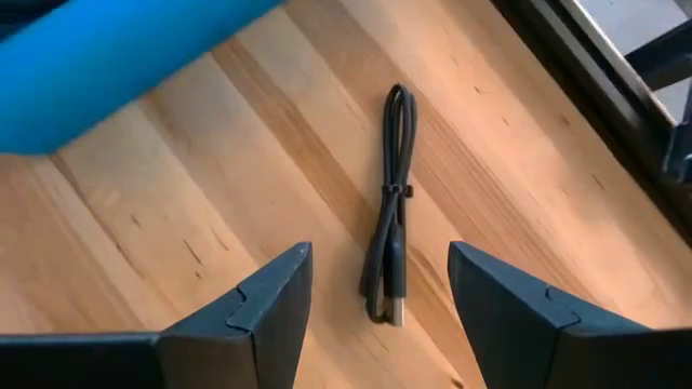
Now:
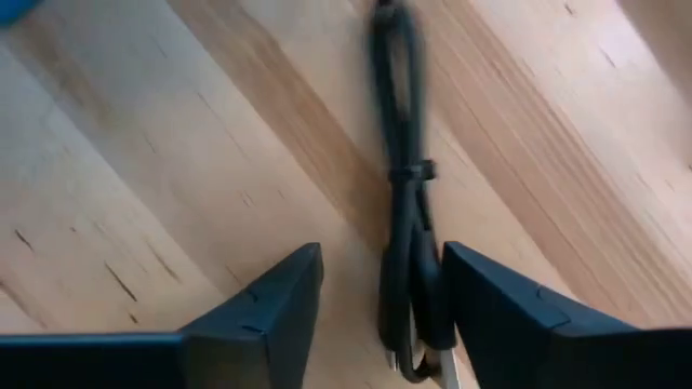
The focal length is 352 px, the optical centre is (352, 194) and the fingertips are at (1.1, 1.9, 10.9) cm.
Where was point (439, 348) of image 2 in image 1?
[393, 298]
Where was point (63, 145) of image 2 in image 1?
[165, 164]
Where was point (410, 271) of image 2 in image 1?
[384, 249]
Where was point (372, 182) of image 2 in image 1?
[357, 196]
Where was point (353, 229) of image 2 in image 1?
[343, 224]
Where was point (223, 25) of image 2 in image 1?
[264, 95]
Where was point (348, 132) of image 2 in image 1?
[342, 165]
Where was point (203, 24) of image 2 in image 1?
[253, 94]
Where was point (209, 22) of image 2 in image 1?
[256, 93]
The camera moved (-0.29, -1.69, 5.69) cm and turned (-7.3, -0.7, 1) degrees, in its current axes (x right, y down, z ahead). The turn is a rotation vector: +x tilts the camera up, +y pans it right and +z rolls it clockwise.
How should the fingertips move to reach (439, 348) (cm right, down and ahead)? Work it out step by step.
Match in image 1: (393, 298)
Lens distortion: small
With the camera's turn undone = (393, 298) rotated by (7.3, 0.7, -1) degrees = (398, 250)
Parallax in y = 250 − 348 = -98 px
Pixels from centre = 250 − 194 = 56 px
Depth = (focal length × move down − pixels from centre × move ahead) ÷ parallax = (352 × (-1.69) − 56 × 5.69) ÷ (-98) = (-594.88 − 318.64) ÷ (-98) = -913.52 ÷ (-98) = 9.3 cm
Right of the camera = (x − centre x) × depth ÷ focal length = (439 − 352) × 9.3 ÷ 352 = 2.3 cm
Down from the camera = (y − centre y) × depth ÷ focal length = (348 − 194) × 9.3 ÷ 352 = 4.1 cm
Offset = (right, down, depth) − fingertips = (2.3, 4.1, 9.3) − (1.1, 1.9, 10.9) = (1.2, 2.2, -1.6) cm
Between the fingers? maybe
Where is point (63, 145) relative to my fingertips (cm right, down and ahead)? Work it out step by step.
Match in image 1: (165, 164)
Lens distortion: small
With the camera's turn undone = (165, 164) rotated by (7.3, 0.7, -1) degrees = (166, 122)
Parallax in x = 166 − 63 = 103 px
Pixels from centre = 166 − 352 = -186 px
Depth = (focal length × move right − pixels from centre × move ahead) ÷ parallax = (352 × (-0.29) − (-186) × 5.69) ÷ 103 = (-102.08 − (-1058.34)) ÷ 103 = 956.26 ÷ 103 = 9.3 cm
Right of the camera ≈ -7.8 cm
Down from the camera ≈ -1.3 cm
Offset = (right, down, depth) − fingertips = (-7.8, -1.3, 9.3) − (1.1, 1.9, 10.9) = (-8.9, -3.2, -1.6) cm
Between the fingers? no
